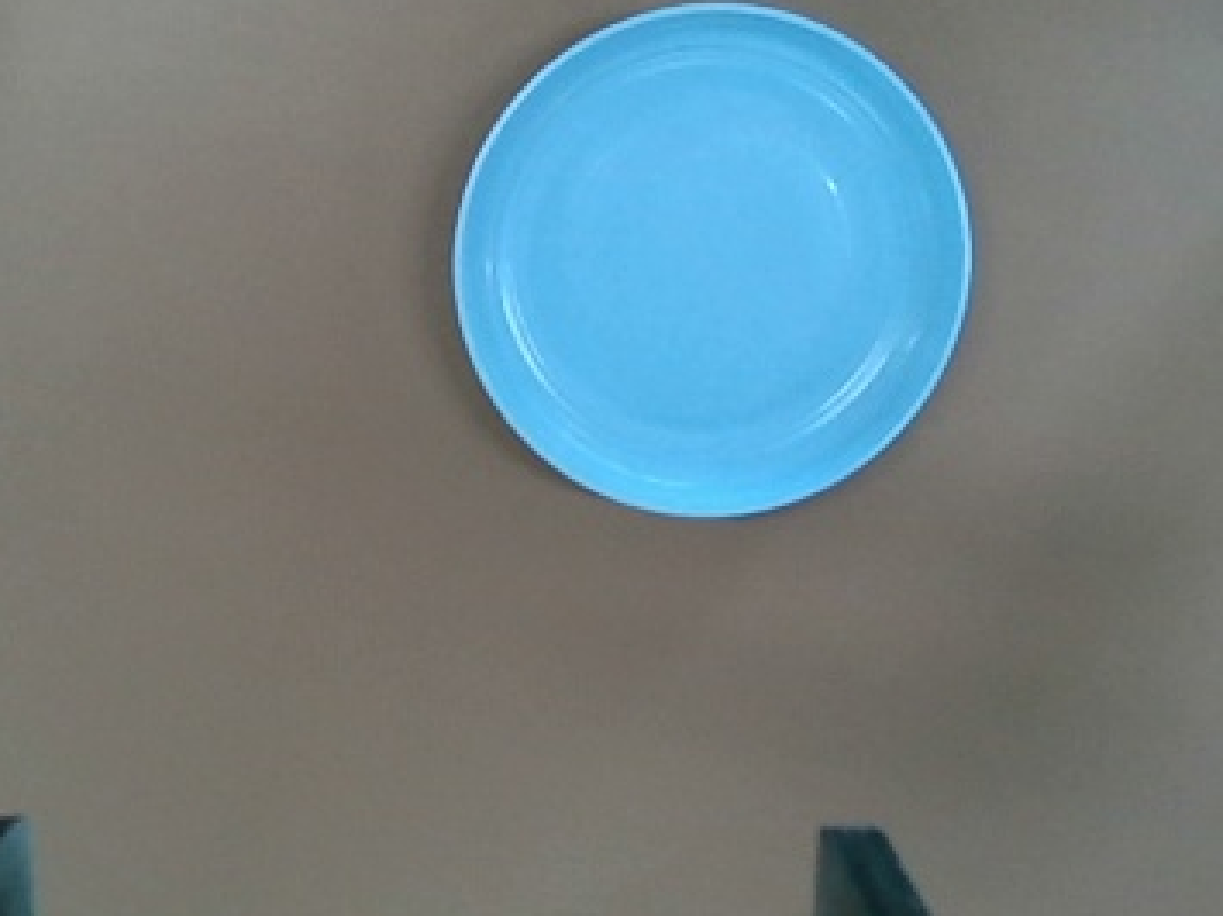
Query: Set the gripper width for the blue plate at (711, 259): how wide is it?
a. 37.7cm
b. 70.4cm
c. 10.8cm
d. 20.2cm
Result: d. 20.2cm
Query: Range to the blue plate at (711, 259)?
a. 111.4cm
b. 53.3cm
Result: b. 53.3cm
